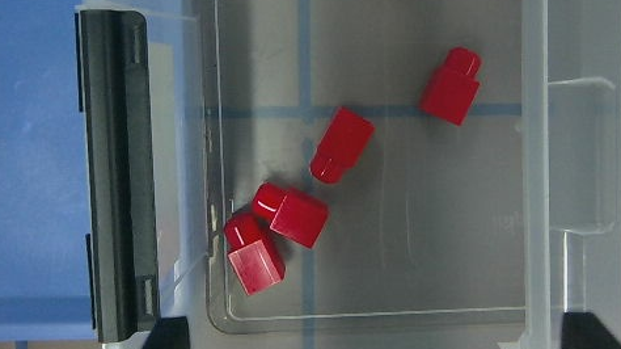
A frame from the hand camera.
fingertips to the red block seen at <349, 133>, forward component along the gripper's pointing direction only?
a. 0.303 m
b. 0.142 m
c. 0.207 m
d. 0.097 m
a. 0.303 m
